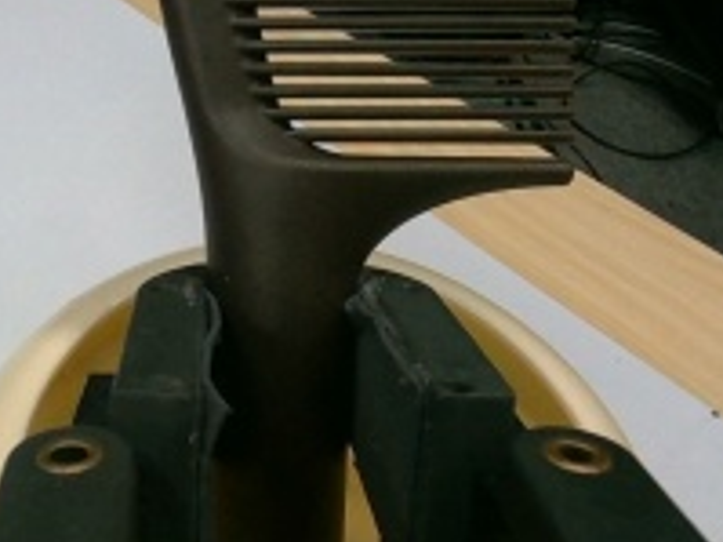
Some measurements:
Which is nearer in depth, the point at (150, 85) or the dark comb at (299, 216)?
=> dark comb at (299, 216)
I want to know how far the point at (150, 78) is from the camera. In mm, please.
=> 336
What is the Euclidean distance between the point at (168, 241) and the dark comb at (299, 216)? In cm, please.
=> 18.6
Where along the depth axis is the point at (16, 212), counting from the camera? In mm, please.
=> 265
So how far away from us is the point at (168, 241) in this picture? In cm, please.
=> 26.6
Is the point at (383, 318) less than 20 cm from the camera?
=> Yes
